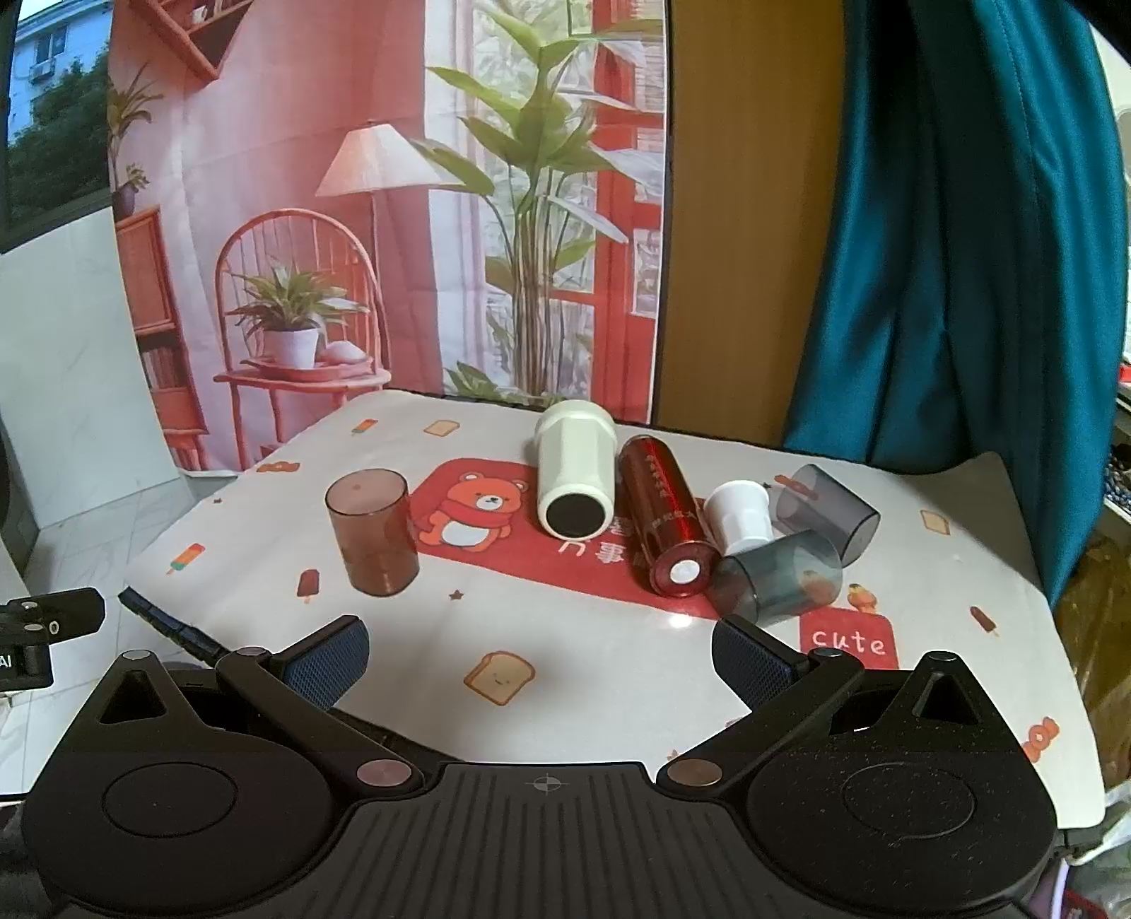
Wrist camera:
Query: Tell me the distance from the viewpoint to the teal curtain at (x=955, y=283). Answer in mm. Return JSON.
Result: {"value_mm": 380}
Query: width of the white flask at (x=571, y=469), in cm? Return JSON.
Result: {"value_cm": 7.2}
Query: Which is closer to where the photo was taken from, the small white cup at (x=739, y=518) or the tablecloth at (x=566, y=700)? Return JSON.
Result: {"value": "tablecloth"}
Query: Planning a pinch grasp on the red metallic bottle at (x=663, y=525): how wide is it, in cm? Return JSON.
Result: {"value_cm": 5.9}
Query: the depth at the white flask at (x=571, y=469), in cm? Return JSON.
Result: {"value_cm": 46.1}
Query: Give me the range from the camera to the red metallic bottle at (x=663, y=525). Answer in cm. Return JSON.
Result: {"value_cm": 41.7}
